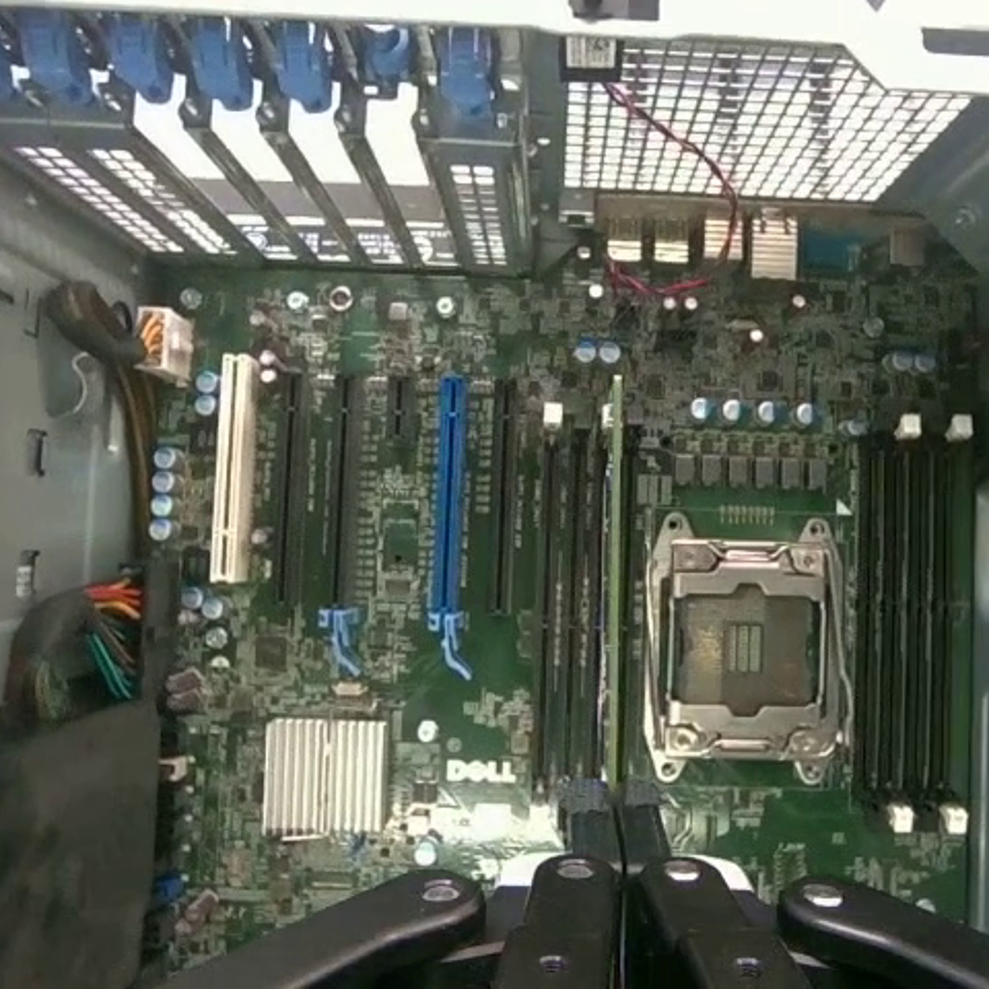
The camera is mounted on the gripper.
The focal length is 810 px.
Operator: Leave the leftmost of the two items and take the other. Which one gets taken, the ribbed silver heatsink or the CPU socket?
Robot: the CPU socket
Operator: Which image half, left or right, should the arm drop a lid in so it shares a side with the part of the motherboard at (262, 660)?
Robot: left
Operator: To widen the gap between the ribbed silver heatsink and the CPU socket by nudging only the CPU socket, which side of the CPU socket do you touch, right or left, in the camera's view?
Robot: left
